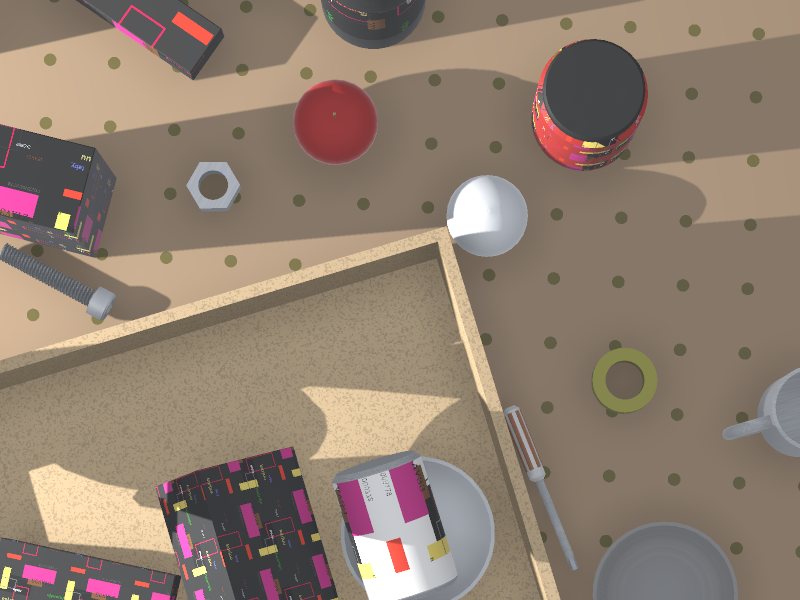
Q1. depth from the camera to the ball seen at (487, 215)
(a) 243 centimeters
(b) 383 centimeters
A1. a

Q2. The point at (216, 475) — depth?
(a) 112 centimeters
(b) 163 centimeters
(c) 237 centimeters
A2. c

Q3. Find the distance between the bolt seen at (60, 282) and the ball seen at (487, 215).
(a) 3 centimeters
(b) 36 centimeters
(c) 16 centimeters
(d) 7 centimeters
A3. b

